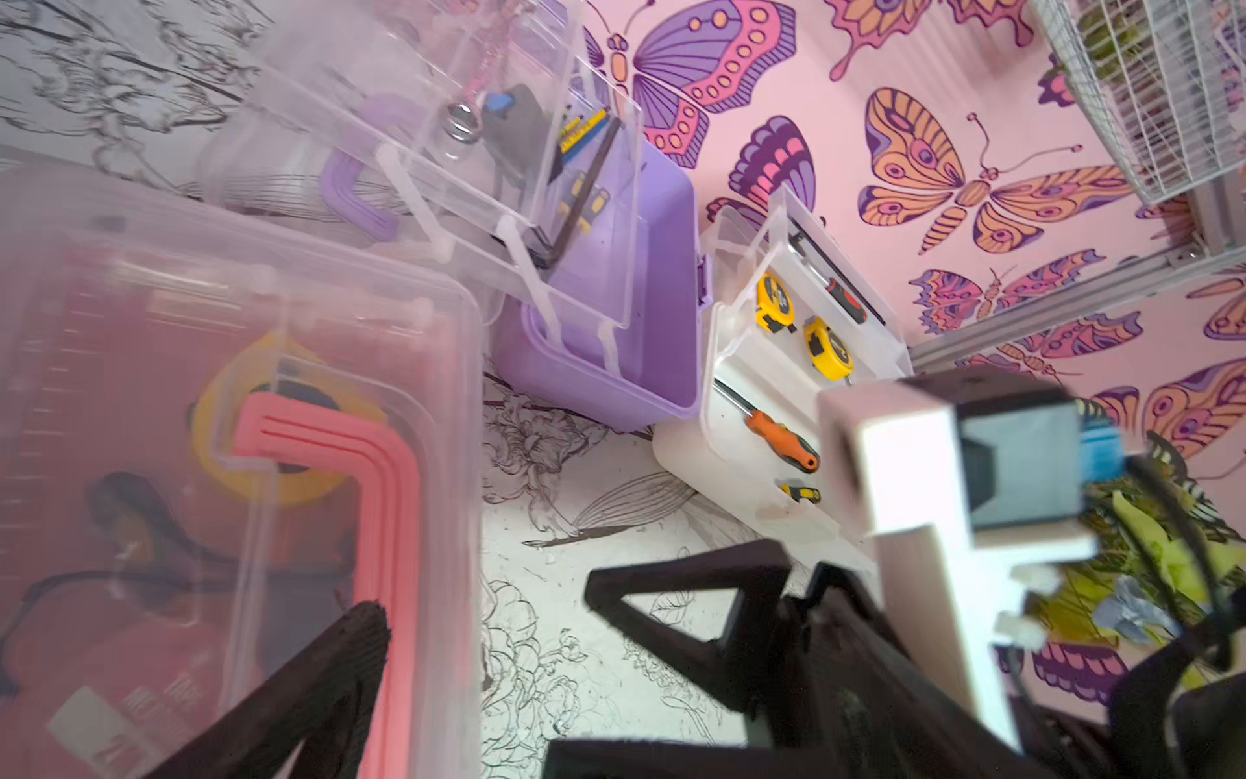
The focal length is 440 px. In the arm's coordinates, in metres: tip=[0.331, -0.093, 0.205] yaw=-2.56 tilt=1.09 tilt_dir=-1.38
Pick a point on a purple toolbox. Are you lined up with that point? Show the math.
Purple toolbox: pixel (607, 337)
Spot straight below the gripper: (388, 632)
Error right in the image ≈ 0.075 m
Error up in the image ≈ 0.154 m
Image right, in the arm's axes = (cos(yaw), sin(yaw)) = (cos(-2.56), sin(-2.56)) = (-0.836, -0.549)
Image up, in the arm's axes = (-sin(yaw), cos(yaw)) = (0.549, -0.836)
Move = error right * image right + error up * image up = 0.075 * (-0.836, -0.549) + 0.154 * (0.549, -0.836) = (0.022, -0.170) m
New position = tip + move = (0.331, -0.093) + (0.022, -0.170) = (0.353, -0.263) m
Distance to move = sqrt(0.022^2 + (-0.170)^2) = 0.171 m
Lined up (within 0.02 m)? 0.171 >= 0.02, so no
